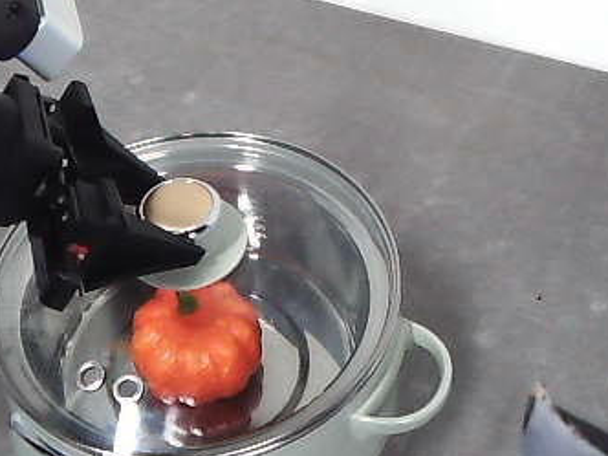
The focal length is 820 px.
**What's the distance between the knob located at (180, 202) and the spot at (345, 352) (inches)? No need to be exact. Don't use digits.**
seven inches

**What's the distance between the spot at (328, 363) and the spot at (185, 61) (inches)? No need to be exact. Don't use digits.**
sixteen inches

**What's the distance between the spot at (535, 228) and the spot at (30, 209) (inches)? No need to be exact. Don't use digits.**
seventeen inches

